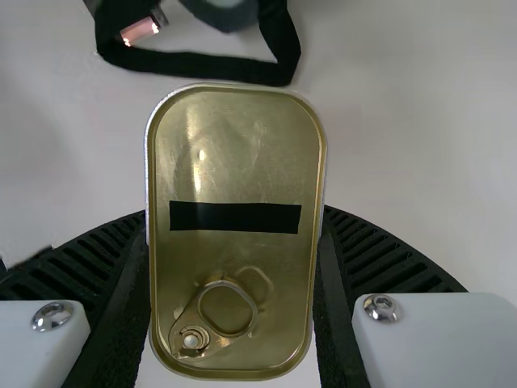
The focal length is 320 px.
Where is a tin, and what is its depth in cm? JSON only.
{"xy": [234, 170], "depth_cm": 9.6}
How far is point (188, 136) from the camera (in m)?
0.094
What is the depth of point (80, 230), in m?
0.260
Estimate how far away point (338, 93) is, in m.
0.284
